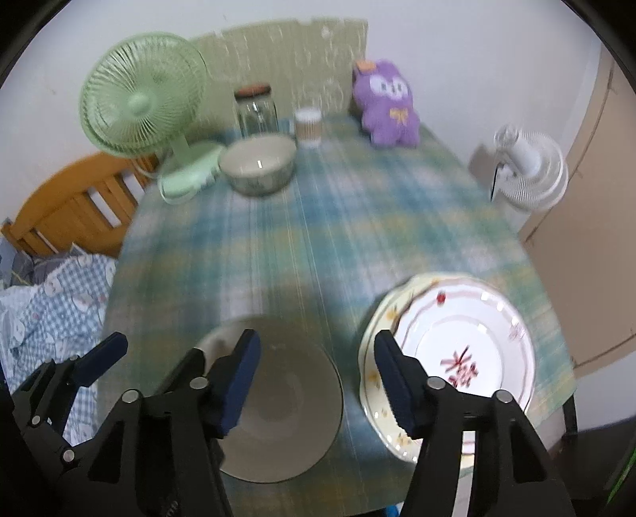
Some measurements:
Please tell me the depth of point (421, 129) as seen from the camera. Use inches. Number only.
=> 20.5
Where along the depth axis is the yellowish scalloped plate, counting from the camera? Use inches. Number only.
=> 9.0
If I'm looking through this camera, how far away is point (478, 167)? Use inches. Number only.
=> 28.2
